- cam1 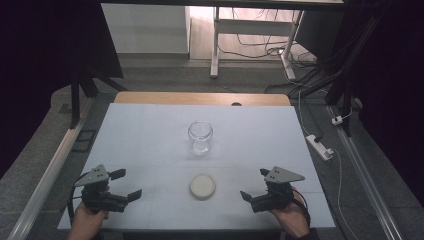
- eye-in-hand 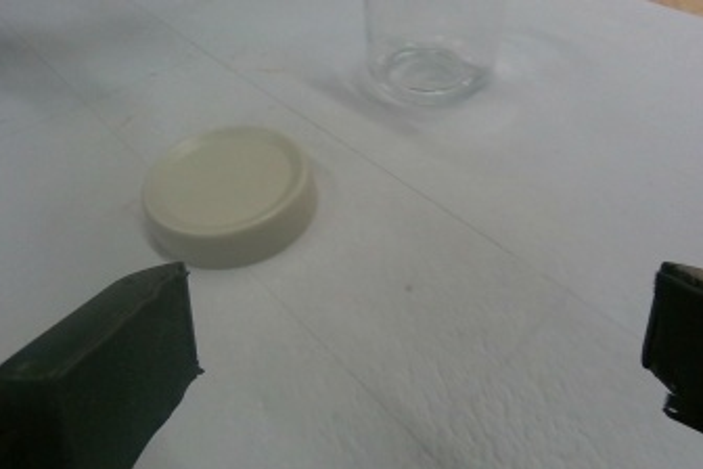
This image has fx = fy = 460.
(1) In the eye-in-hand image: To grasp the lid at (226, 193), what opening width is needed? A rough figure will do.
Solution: 3 inches
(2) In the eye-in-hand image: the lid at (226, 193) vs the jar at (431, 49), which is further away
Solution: The jar
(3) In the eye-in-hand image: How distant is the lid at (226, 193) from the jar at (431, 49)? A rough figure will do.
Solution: 8 inches
